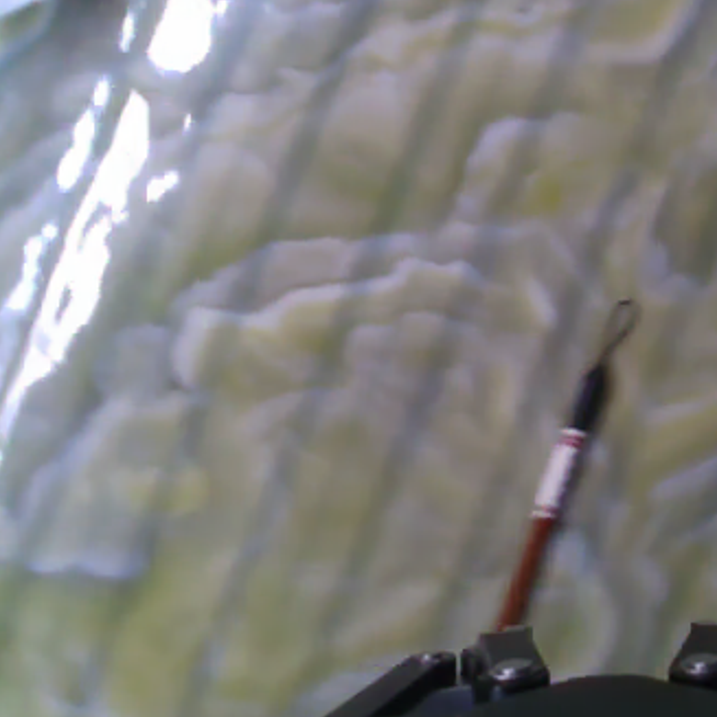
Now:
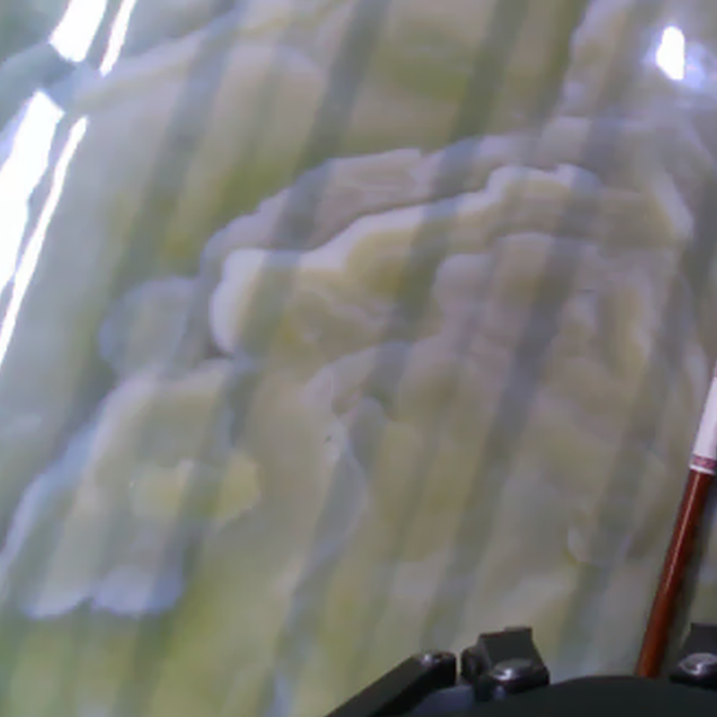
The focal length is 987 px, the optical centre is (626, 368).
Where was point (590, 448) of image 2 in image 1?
[465, 487]
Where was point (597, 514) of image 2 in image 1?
[459, 538]
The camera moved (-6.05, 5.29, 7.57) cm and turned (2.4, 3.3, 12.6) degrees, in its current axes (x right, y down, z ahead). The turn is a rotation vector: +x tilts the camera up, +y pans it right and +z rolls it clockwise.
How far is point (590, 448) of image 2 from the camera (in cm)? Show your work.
Same point in image 1: (465, 487)
Lens distortion: small
Without the rotation = (465, 487) rotated by (-2.4, -3.3, -12.6) degrees = (440, 570)
Parallax in x = 440 - 590 = -150 px
Pixels from centre = 440 - 626 = -186 px
Depth = (focal length * move right - pixels from centre * move ahead) / parallax = (987 * (-6.05) - (-186) * 7.57) / (-150) = (-5971.35 - (-1408.02)) / (-150) = -4563.33 / (-150) = 30.4 cm
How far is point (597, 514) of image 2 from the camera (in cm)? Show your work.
Same point in image 1: (459, 538)
Lens distortion: small
Without the rotation = (459, 538) rotated by (-2.4, -3.3, -12.6) degrees = (445, 622)
Parallax in x = 445 - 597 = -152 px
Pixels from centre = 445 - 626 = -181 px
Depth = (focal length * move right - pixels from centre * move ahead) / parallax = (987 * (-6.05) - (-181) * 7.57) / (-152) = (-5971.35 - (-1370.17)) / (-152) = -4601.18 / (-152) = 30.3 cm
